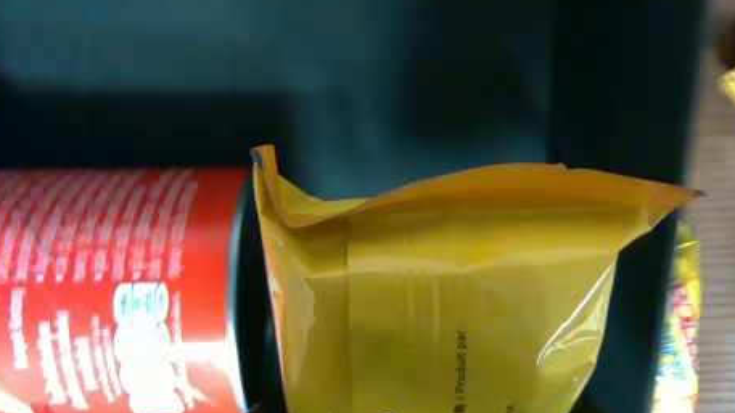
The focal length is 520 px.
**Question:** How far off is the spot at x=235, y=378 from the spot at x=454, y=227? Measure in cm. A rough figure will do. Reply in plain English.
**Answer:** Estimated: 7 cm.

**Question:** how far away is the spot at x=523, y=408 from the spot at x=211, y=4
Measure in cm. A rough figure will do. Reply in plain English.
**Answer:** 14 cm or so.

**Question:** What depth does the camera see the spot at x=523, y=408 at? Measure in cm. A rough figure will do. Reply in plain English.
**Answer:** 7 cm.

